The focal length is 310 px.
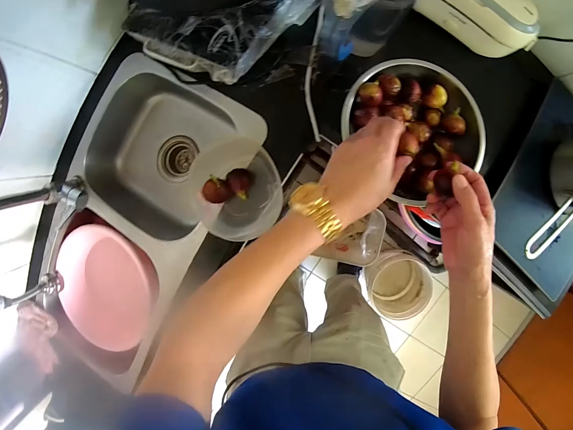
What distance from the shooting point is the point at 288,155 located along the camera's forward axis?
0.54 m

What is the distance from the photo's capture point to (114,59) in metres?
0.53

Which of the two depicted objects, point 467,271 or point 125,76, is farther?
point 125,76

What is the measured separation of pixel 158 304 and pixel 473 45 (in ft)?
2.72

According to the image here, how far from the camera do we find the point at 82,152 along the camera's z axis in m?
0.57

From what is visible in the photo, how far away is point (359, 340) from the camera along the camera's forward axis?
0.58 meters

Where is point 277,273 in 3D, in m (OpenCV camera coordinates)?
(-0.010, 0.063, 0.333)

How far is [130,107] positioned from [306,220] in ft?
1.73

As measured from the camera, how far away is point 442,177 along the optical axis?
351mm

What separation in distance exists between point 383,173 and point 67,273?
0.75 metres

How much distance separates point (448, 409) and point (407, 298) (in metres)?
1.04

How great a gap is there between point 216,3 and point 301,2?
174mm

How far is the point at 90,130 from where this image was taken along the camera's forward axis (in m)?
0.56

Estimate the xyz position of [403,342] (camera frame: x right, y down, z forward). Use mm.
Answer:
(596, 643, 1405)

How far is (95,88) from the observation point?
54.0cm

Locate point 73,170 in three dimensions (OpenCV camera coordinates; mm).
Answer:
(-479, -117, 573)

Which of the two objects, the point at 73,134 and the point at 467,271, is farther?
the point at 73,134

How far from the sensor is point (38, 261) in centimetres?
59.9

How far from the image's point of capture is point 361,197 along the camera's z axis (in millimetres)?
346

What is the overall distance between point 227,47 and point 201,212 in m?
0.29
